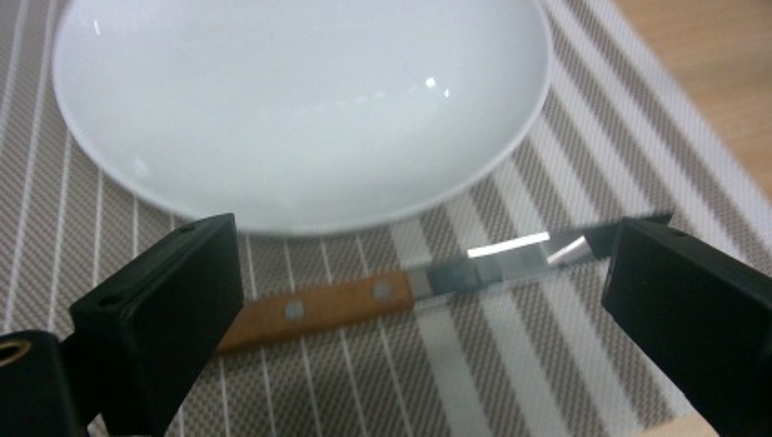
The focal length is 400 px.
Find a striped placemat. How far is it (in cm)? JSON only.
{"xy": [510, 363], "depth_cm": 12.5}
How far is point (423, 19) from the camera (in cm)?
18.9
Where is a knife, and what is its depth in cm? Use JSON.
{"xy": [381, 292], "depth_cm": 12.3}
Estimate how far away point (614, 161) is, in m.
0.162
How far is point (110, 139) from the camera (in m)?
0.139
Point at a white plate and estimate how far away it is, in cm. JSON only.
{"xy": [292, 101], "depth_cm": 16.7}
